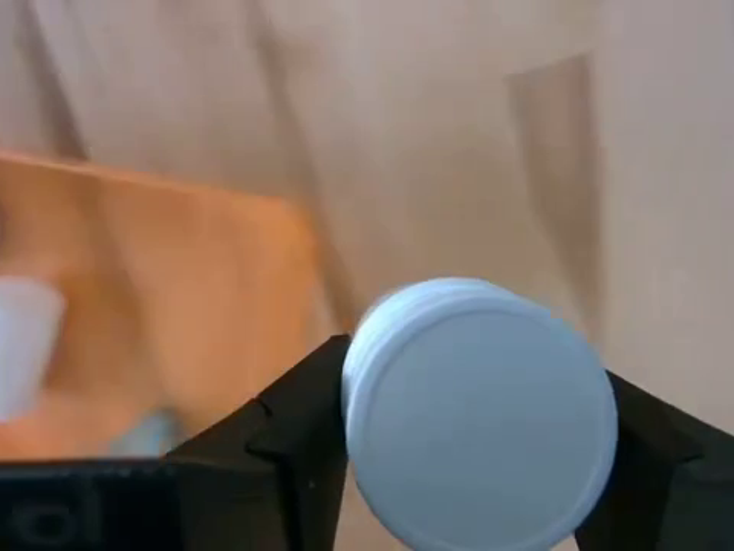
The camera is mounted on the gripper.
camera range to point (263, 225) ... 22.1 centimetres
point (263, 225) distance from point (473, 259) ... 9.2 centimetres
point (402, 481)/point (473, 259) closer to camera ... Point (402, 481)
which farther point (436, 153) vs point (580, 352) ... Point (436, 153)
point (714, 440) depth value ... 5.9 centimetres
